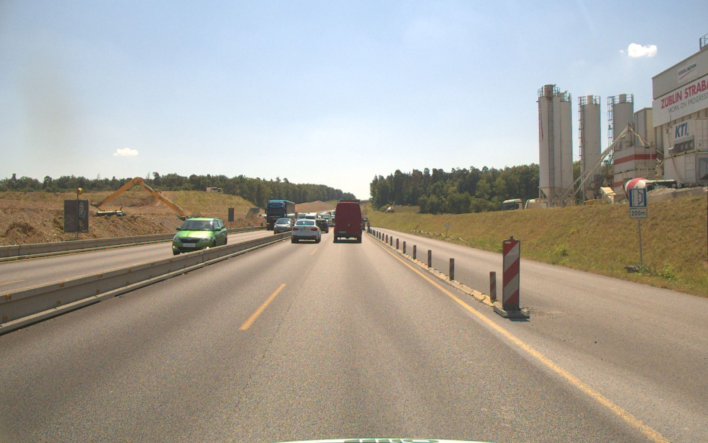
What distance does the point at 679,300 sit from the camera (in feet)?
40.2

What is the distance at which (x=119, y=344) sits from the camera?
7321 mm

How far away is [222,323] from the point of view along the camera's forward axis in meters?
8.80

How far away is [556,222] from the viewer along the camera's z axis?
37.6 m

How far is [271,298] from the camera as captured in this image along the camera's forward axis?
11695 mm

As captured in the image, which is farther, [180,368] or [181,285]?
[181,285]

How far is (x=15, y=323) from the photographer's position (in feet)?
26.2

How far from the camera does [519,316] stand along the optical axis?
31.7 ft

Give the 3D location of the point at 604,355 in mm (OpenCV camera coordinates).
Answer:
(2861, 1532, 6970)

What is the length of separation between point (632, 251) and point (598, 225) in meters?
7.24

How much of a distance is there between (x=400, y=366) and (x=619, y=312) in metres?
5.65

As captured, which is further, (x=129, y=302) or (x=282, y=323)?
(x=129, y=302)

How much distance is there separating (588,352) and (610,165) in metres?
78.8

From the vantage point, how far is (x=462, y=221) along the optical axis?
221 feet

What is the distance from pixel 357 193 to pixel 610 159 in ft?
111

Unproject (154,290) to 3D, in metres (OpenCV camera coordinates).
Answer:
(-4.38, 1.47, 12.70)

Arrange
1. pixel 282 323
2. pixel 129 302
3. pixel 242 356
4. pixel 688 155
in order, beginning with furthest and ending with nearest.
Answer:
1. pixel 688 155
2. pixel 129 302
3. pixel 282 323
4. pixel 242 356

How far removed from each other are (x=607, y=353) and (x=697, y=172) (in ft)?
180

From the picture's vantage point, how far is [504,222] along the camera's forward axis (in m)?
49.5

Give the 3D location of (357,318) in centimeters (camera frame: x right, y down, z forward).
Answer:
(-4, 152, 947)

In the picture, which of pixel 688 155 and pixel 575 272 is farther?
pixel 688 155

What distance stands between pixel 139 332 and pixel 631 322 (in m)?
7.31

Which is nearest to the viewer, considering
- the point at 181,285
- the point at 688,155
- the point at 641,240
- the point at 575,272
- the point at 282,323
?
the point at 282,323
